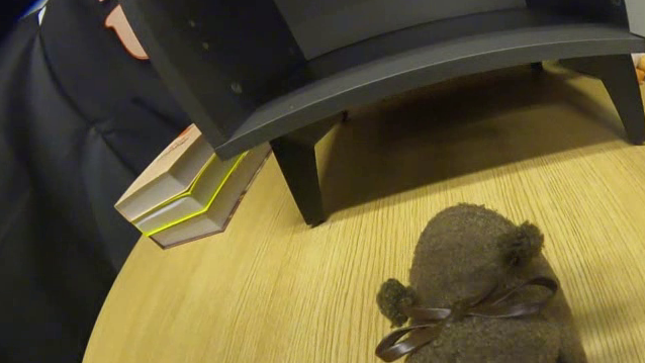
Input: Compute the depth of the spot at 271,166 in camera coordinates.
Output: 0.490 m
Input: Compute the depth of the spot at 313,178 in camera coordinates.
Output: 0.296 m
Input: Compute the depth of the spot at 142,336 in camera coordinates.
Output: 0.309 m
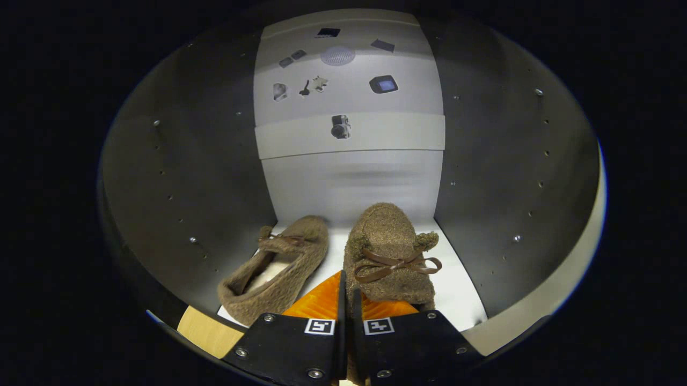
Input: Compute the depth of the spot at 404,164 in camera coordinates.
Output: 0.280 m
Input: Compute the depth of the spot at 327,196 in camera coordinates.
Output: 0.319 m
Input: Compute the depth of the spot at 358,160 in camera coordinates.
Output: 0.283 m
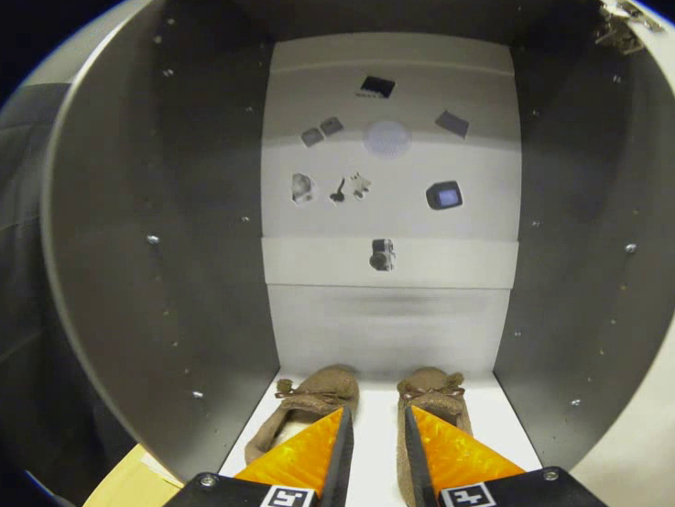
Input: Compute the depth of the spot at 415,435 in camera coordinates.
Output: 0.098 m
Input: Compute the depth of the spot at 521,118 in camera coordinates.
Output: 0.300 m
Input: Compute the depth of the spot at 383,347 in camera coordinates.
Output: 0.390 m
